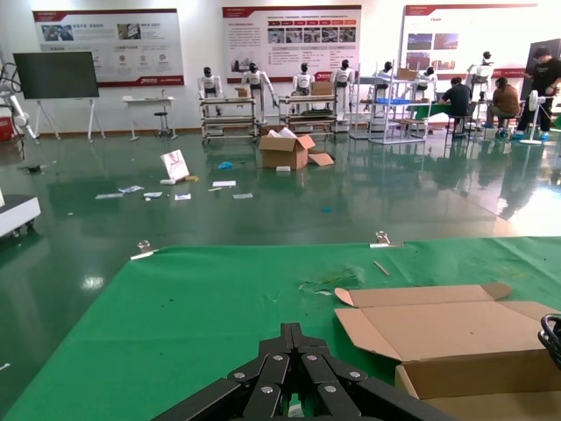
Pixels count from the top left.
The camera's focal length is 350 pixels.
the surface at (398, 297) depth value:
63.3cm
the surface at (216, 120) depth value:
535.5cm
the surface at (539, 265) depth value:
68.4cm
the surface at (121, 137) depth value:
577.6cm
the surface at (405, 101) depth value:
503.9cm
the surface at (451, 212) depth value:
281.0cm
